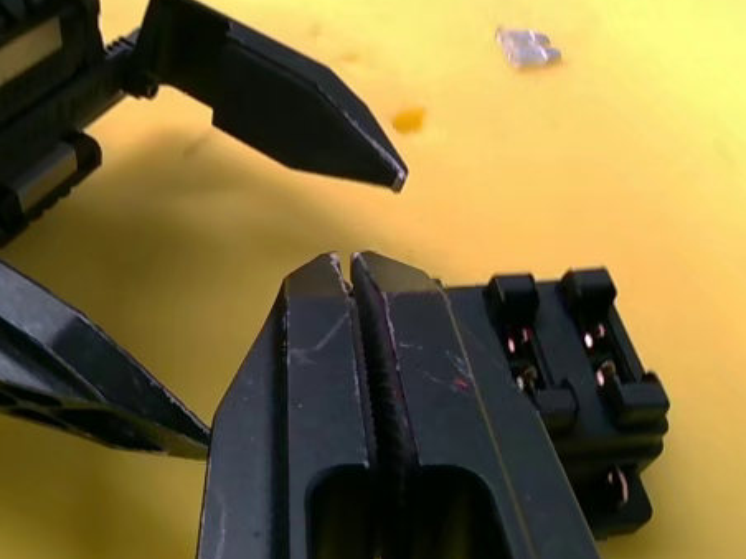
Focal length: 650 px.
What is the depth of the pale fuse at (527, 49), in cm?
23.1
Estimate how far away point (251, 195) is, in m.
0.18
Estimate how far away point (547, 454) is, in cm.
6.1
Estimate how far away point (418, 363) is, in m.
0.07
